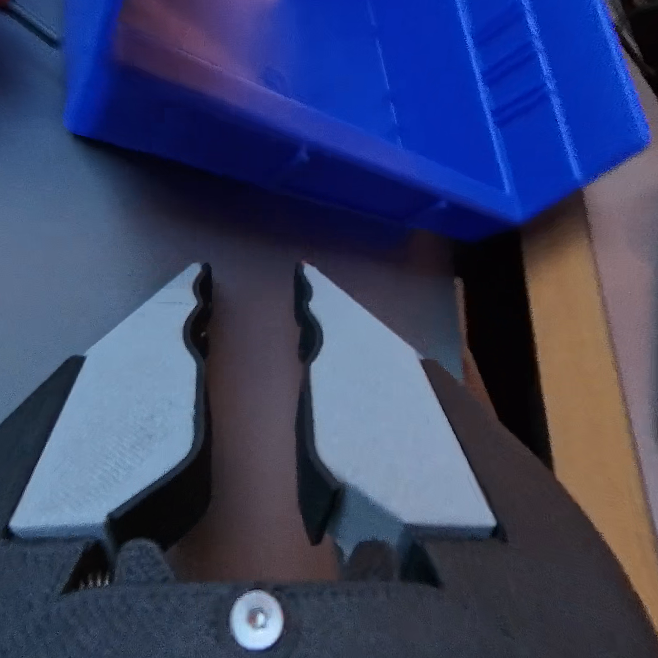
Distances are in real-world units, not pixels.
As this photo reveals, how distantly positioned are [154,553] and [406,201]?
6.15 inches

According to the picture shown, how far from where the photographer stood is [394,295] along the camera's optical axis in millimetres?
234

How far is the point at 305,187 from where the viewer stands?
0.511 ft

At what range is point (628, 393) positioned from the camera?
21.2 centimetres

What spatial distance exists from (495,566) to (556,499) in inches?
0.66

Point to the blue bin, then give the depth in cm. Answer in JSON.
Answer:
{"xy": [357, 7], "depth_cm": 27.6}

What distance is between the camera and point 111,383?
0.082m

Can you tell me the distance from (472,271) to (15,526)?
27.1 cm

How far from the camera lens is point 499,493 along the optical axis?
0.245 ft

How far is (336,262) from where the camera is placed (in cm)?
20.8

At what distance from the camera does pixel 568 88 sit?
220mm

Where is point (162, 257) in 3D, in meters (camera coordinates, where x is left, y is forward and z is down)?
(0.057, 0.143, -0.025)

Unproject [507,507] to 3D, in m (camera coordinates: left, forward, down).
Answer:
(-0.025, 0.073, 0.026)

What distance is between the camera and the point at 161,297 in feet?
0.354

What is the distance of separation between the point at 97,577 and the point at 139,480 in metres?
0.014
